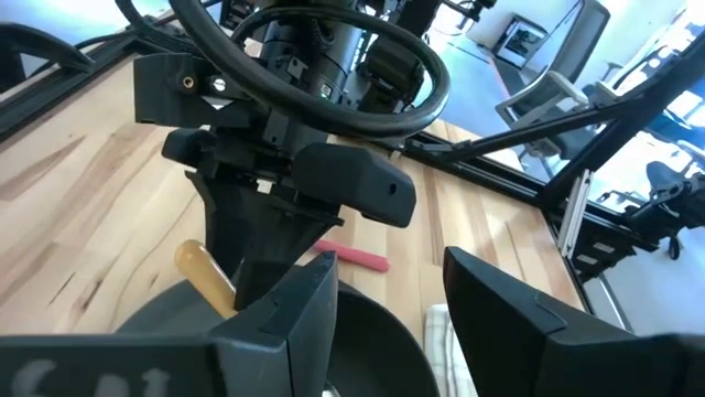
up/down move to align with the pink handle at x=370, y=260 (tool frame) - down by 14.9 centimetres
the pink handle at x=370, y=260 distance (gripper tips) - 30.7 centimetres
